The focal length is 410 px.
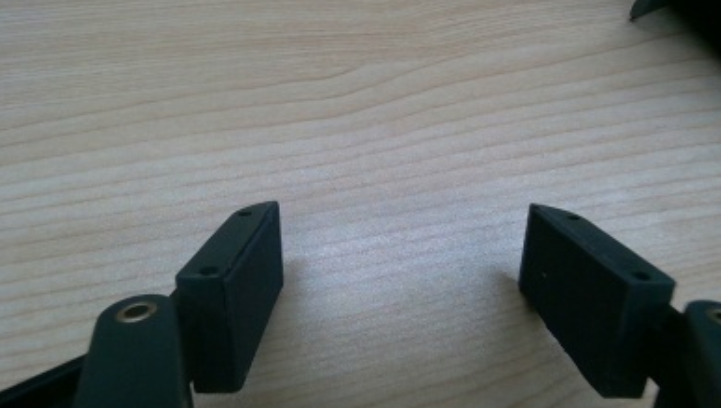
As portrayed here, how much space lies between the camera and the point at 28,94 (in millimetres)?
146

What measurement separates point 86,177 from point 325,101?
0.081m

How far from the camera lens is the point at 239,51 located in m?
0.157

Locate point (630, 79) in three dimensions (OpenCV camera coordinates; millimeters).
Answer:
(101, -47, 150)

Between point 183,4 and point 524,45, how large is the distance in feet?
0.463

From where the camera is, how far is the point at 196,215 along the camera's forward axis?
12.2cm

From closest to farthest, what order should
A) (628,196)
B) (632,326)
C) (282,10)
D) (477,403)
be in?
(632,326), (477,403), (628,196), (282,10)

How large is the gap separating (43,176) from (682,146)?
21.0cm

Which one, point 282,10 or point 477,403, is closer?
point 477,403

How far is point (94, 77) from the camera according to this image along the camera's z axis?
15.0cm

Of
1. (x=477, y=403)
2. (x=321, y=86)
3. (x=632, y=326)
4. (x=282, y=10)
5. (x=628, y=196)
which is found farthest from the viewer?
(x=282, y=10)

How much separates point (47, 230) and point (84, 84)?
5.9 cm

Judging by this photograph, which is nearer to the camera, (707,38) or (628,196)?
(628,196)

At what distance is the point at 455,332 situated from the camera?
0.346 feet

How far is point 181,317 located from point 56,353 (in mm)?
65

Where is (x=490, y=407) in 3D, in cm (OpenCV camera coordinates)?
(3.2, 4.9, 9.7)

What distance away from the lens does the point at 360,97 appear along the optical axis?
0.477 ft

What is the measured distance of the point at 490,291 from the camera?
111 millimetres

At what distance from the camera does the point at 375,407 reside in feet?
0.317

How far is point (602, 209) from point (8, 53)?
22.1cm

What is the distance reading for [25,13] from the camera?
167mm

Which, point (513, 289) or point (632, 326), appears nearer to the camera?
point (632, 326)

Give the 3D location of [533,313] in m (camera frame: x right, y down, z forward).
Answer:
(0.047, 0.030, 0.108)
